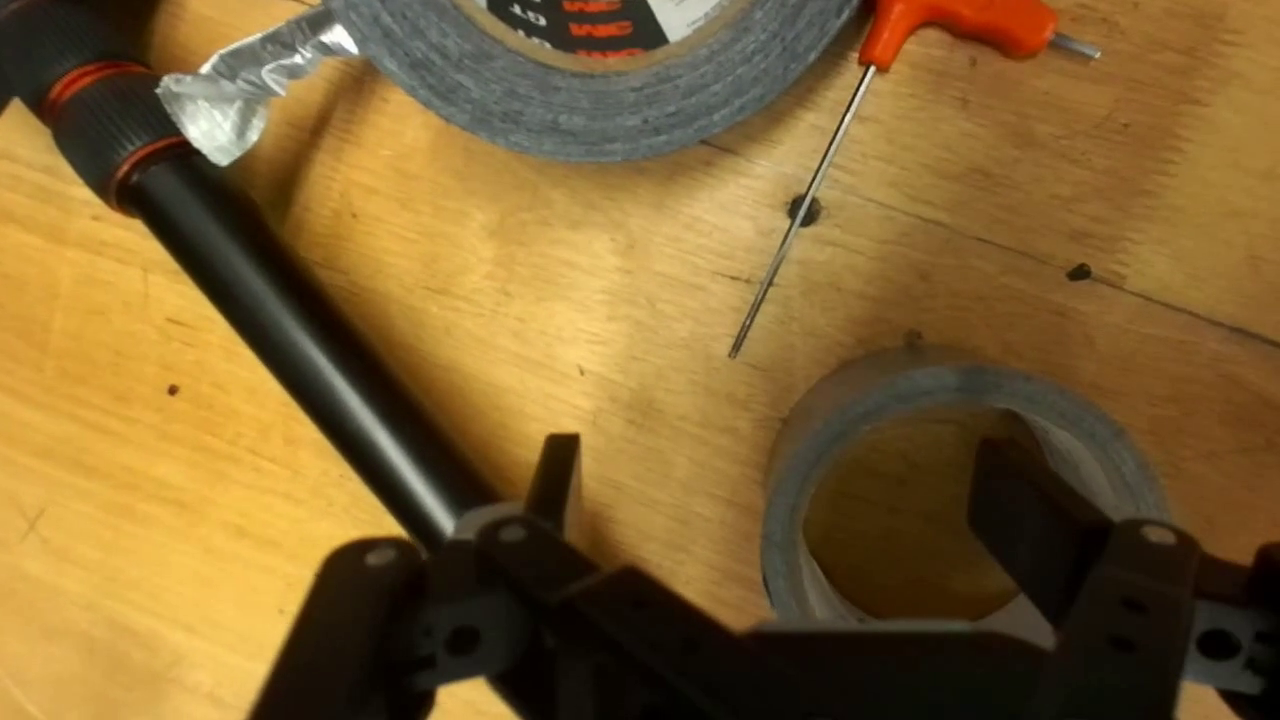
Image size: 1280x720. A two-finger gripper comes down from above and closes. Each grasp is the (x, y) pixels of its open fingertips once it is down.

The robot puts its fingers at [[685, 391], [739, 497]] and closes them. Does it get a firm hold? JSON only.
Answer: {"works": false, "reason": "finger_hits_object"}

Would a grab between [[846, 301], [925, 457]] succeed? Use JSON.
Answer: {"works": true}

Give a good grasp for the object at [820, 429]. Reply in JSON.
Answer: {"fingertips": [[853, 324], [900, 438]]}

